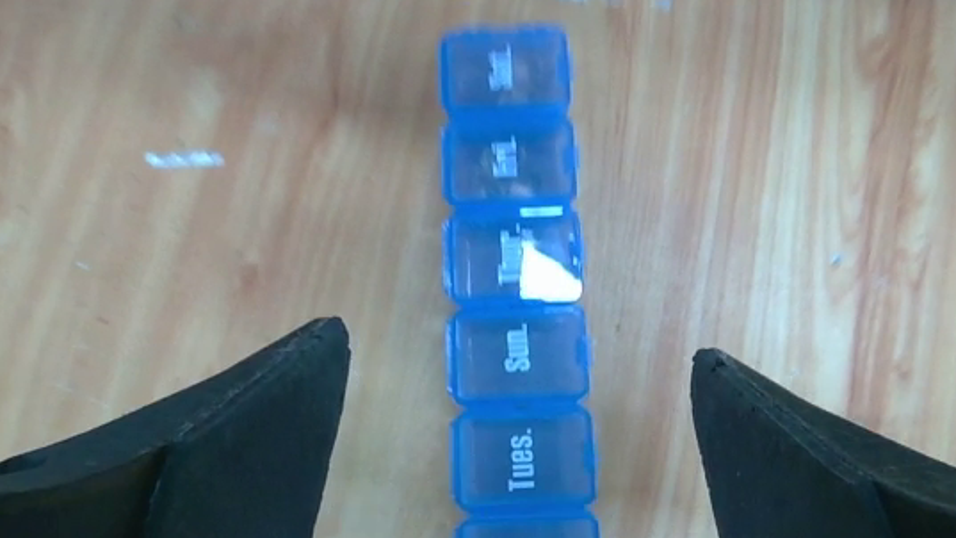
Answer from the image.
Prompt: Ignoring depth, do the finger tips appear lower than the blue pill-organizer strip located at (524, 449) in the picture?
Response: no

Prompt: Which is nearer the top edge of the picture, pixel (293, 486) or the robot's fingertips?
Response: the robot's fingertips

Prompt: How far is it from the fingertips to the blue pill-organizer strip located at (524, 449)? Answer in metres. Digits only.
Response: 0.051

